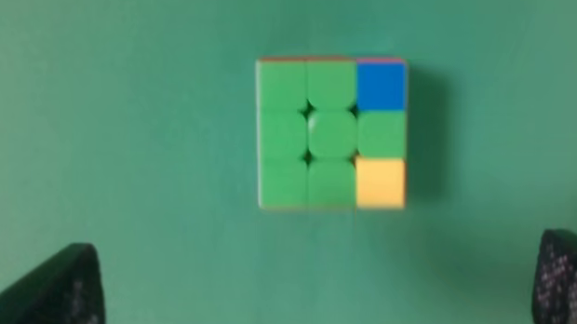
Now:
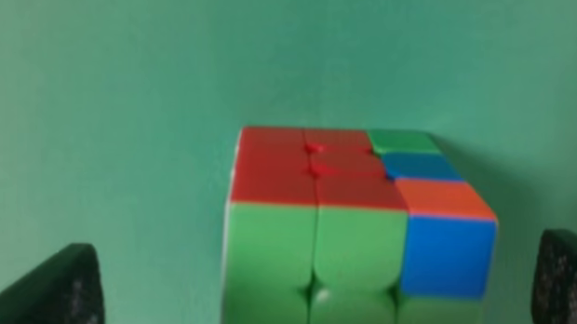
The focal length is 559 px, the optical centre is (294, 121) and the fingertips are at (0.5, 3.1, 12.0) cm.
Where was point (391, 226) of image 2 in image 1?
[347, 71]
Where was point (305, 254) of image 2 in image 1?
[302, 89]
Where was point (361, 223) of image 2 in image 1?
[331, 69]
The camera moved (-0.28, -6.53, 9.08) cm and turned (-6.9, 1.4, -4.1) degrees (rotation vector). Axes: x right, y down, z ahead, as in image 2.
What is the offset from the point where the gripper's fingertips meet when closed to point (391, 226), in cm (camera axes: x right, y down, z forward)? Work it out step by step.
In image 1: (347, 71)
Lens distortion: small
With the camera's turn undone = (347, 71) rotated by (6.9, -1.4, 4.1) degrees = (340, 6)
Shift in y = 6 − 226 = -220 px
Pixels from centre = 6 − 121 = -115 px
Depth = (focal length × move down − pixels from centre × move ahead) ÷ shift = (559 × (-6.53) − (-115) × 9.08) ÷ (-220) = (-3650.27 − (-1044.2)) ÷ (-220) = -2606.07 ÷ (-220) = 11.8 cm
Right of the camera = (x − centre x) × depth ÷ focal length = (391 − 294) × 11.8 ÷ 559 = 2.0 cm
Down from the camera = (y − centre y) × depth ÷ focal length = (226 − 121) × 11.8 ÷ 559 = 2.2 cm
From the fingertips = (right, down, depth) − fingertips = (2.0, 2.2, 11.8) − (0.5, 3.1, 12.0) = (1.5, -0.9, -0.2) cm
Between the fingers? yes
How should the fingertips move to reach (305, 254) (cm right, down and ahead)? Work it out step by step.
In image 1: (302, 89)
Lens distortion: small
With the camera's turn undone = (302, 89) rotated by (6.9, -1.4, 4.1) degrees = (293, 21)
Shift in y = 21 − 254 = -233 px
Pixels from centre = 21 − 121 = -100 px
Depth = (focal length × move down − pixels from centre × move ahead) ÷ shift = (559 × (-6.53) − (-100) × 9.08) ÷ (-233) = (-3650.27 − (-908)) ÷ (-233) = -2742.27 ÷ (-233) = 11.8 cm
Right of the camera = (x − centre x) × depth ÷ focal length = (305 − 294) × 11.8 ÷ 559 = 0.2 cm
Down from the camera = (y − centre y) × depth ÷ focal length = (254 − 121) × 11.8 ÷ 559 = 2.8 cm
From the fingertips = (right, down, depth) − fingertips = (0.2, 2.8, 11.8) − (0.5, 3.1, 12.0) = (-0.3, -0.3, -0.2) cm
Between the fingers? yes
